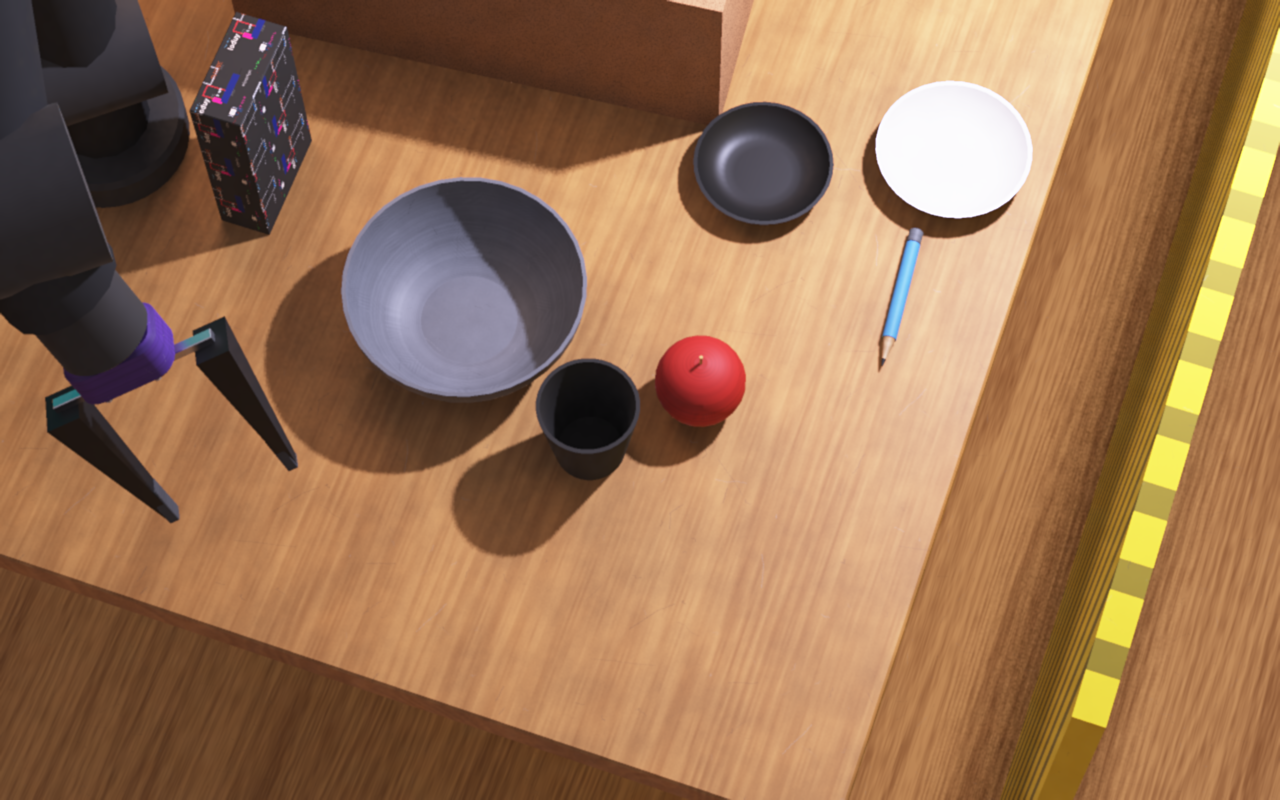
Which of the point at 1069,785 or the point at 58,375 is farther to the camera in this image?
the point at 58,375

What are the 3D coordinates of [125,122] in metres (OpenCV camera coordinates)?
(-0.394, -0.213, 2.193)

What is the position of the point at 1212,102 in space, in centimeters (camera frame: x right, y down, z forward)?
(67.0, -34.8, 335.3)

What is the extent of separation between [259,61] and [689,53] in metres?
0.327

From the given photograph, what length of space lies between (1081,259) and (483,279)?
48.45 inches

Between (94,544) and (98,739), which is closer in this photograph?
(94,544)

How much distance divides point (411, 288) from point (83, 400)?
47.0 centimetres

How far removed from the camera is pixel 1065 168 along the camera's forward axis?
10.884ft

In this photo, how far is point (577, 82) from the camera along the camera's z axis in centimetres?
226.1

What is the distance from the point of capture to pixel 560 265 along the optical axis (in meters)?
2.185

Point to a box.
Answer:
(251,123)

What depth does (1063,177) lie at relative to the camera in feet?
10.868

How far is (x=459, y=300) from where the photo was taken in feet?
7.227

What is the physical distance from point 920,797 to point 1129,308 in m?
0.628

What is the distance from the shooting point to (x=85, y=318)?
169.3 centimetres

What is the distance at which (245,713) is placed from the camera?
305.0 centimetres

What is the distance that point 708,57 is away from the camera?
85.72 inches

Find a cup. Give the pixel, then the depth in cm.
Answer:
(588,416), 216.1 cm

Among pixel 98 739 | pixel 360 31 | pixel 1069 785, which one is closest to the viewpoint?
pixel 1069 785
